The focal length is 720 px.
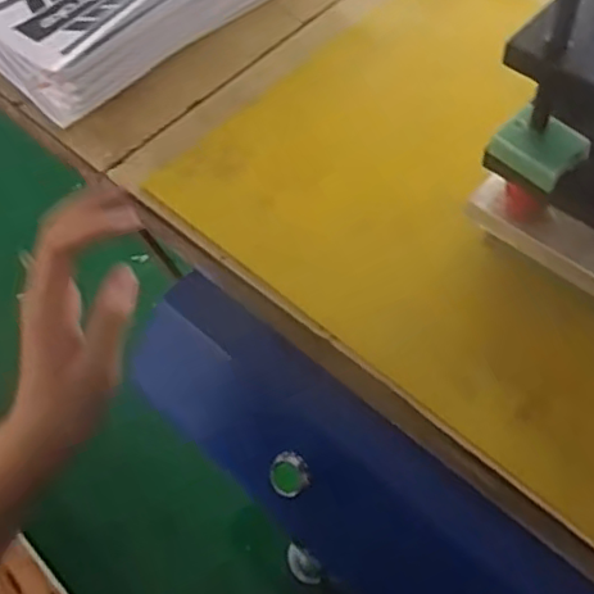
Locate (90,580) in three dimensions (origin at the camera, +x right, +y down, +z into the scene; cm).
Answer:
(-50.2, 68.9, 200.0)

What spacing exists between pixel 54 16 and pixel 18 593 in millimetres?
1004

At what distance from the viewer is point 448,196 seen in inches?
20.65

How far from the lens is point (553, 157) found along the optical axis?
1.329 feet

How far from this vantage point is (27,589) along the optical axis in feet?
4.177

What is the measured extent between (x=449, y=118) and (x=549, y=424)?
0.887ft

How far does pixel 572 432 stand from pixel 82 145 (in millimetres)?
424

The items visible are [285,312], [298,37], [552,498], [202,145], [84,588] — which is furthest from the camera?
[84,588]

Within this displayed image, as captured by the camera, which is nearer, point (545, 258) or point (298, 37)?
point (545, 258)

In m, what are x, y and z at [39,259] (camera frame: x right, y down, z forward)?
(-0.137, -0.023, 0.405)

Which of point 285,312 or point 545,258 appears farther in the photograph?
point 285,312

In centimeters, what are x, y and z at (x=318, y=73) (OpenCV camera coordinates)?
(1.8, -18.7, 57.8)

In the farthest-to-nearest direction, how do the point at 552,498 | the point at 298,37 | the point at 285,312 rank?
the point at 298,37, the point at 285,312, the point at 552,498

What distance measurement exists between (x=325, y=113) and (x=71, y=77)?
0.637ft

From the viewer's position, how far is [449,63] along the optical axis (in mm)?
623

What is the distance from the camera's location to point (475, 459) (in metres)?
0.436

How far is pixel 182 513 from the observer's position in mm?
2047

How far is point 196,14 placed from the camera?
598 millimetres

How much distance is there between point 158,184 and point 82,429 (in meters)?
0.203

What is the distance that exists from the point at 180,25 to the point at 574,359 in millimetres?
412

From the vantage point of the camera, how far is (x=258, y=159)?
555 millimetres

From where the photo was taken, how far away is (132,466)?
6.975 ft

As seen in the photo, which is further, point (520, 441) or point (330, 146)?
point (330, 146)
